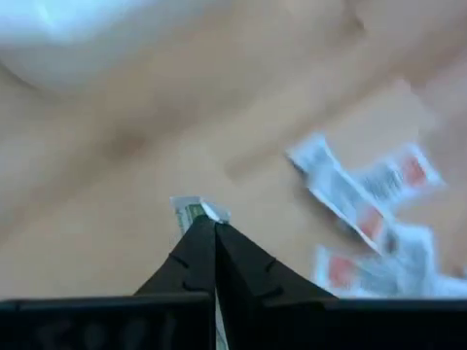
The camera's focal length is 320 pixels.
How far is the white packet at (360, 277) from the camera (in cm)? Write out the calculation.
Physical span ≈ 5.1 cm
Endpoints: (314, 268), (396, 285)
Span in pixels = √((396 - 314)² + (285 - 268)²) = 84 px
Distance from the camera = focal length · physical span / span in pixels = 320 · 5.1 / 84 = 19.4 cm
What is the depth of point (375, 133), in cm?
22.0
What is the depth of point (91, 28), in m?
0.220
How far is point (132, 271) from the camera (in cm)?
19.6
